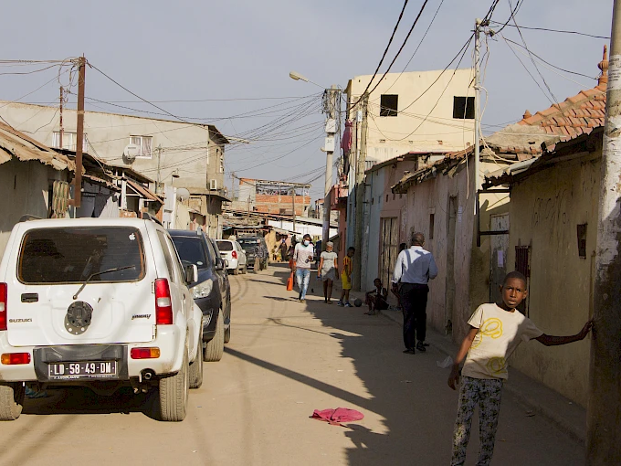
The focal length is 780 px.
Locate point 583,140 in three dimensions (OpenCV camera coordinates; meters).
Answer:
(2.56, -0.87, 7.24)

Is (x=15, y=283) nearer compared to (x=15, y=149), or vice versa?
(x=15, y=283)

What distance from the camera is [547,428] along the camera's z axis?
24.0 feet

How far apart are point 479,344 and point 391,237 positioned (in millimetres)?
19316

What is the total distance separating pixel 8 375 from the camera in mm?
6750

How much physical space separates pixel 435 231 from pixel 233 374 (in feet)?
26.7

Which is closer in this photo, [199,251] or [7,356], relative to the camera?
[7,356]

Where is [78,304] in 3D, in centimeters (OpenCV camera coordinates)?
(-204, 63, 683)

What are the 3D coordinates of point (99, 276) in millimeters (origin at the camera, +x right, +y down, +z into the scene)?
(-1886, 387, 6955)

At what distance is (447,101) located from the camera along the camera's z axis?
40060 mm

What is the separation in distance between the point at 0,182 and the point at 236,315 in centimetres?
891

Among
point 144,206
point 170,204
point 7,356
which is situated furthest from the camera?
point 170,204

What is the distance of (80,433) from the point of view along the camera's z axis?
6765 mm

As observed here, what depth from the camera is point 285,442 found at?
21.5 feet

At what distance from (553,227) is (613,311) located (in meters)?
4.73

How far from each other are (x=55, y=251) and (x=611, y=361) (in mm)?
4757

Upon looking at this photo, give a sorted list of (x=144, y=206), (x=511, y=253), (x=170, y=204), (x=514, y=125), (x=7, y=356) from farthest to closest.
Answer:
(x=170, y=204)
(x=144, y=206)
(x=514, y=125)
(x=511, y=253)
(x=7, y=356)

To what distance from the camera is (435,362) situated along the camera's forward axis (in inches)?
451

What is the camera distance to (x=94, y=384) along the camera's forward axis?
708 centimetres

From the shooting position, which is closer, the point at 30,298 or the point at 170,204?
the point at 30,298

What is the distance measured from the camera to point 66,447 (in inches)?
247

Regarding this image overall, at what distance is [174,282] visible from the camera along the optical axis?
7.48 metres

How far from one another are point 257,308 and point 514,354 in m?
10.3
